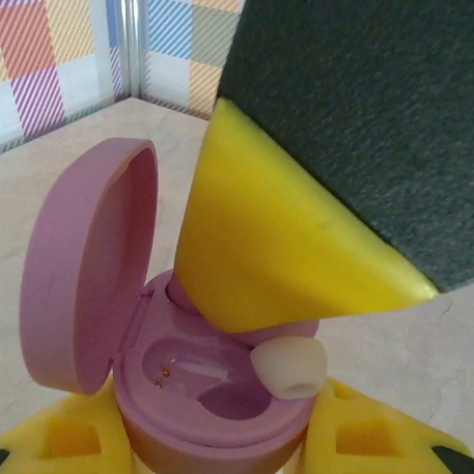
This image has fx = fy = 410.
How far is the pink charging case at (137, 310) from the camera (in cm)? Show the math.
Real span ≈ 5.7 cm
Endpoints: (44, 206), (278, 469)
Span in pixels = √((278 - 44)² + (469 - 206)²) = 352 px
Distance from the camera = focal length · real span / span in pixels = 410 · 5.7 / 352 = 6.6 cm
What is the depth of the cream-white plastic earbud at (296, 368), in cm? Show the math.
Real span ≈ 1.3 cm
Endpoints: (254, 368), (326, 368)
Span in pixels = 326 - 254 = 72 px
Distance from the camera = focal length · real span / span in pixels = 410 · 1.3 / 72 = 7.4 cm
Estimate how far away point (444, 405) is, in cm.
32.2
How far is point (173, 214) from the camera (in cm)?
49.0
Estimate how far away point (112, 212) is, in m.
0.091
